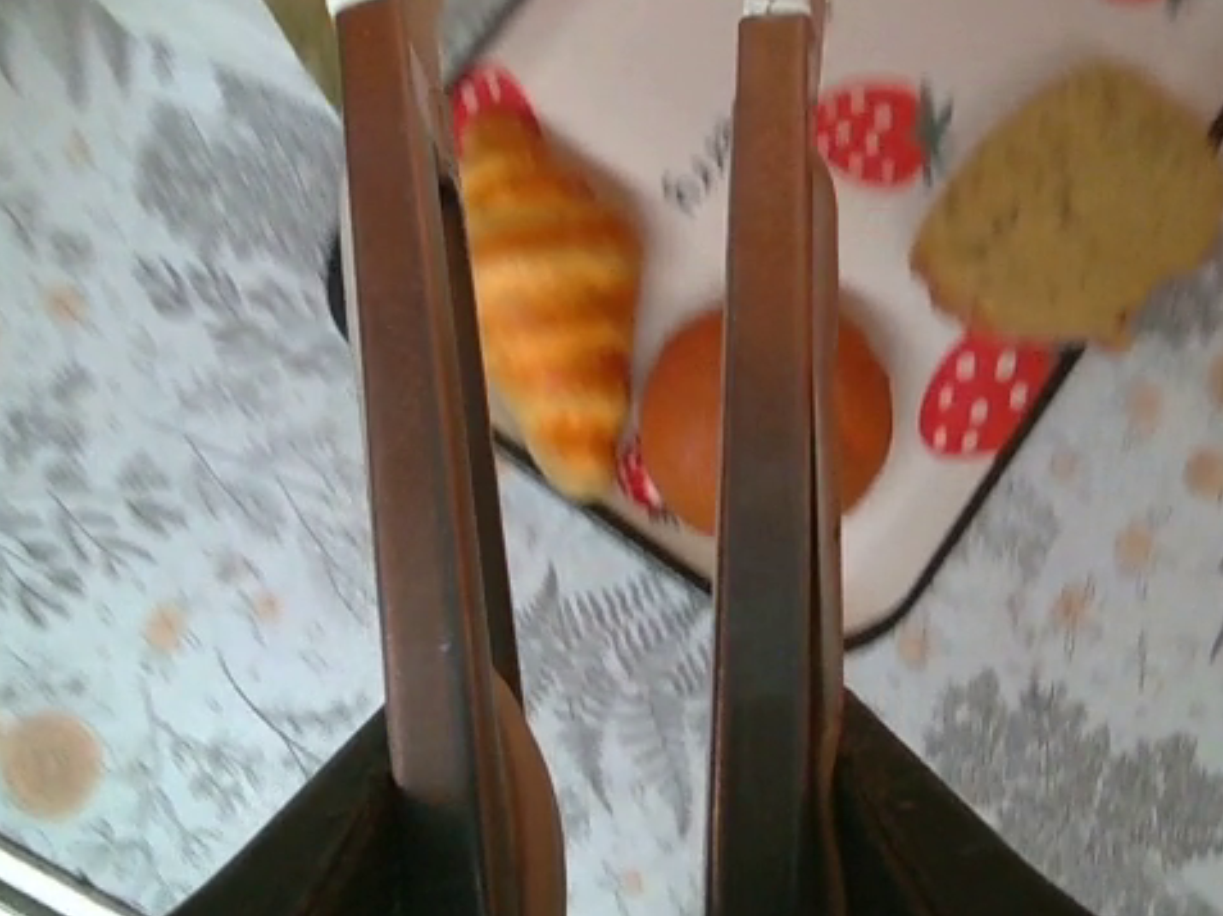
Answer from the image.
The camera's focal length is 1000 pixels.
Q: If a push sent the tan lumpy roll seen at column 1067, row 201 sliding toward the round dark-brown bun seen at column 680, row 419, which direction would it head from the camera's viewpoint, left or right?
A: left
Q: Would pushing the tan lumpy roll seen at column 1067, row 201 to the right, as seen from the camera, move it toward the round dark-brown bun seen at column 680, row 419?
A: no
Q: If a printer prints this photo starting from its bottom edge, which of the round dark-brown bun seen at column 680, row 419 or the tan lumpy roll seen at column 1067, row 201 gets printed first?
A: the round dark-brown bun
